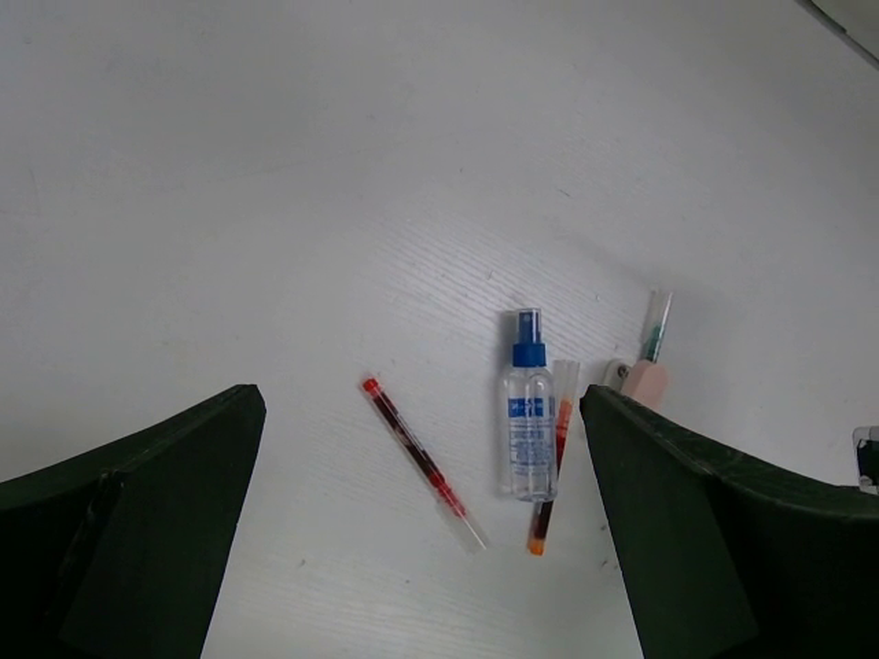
Would you say the pink eraser at (646,385) is less than 0.63 m from the gripper's fingertips? (Y/N) Answer: Y
How much approach distance remains between the fingertips and the blue cap at (529,350) (metres)? Answer: 0.140
Is the thin red pen at (462,521) on the gripper's right or left side? Answer: right
How much reach is still needed along the approach axis to get level with the thin red pen at (462,521) (metres)? Answer: 0.053
can u tell if the blue cap at (529,350) is left or right of gripper Answer: right
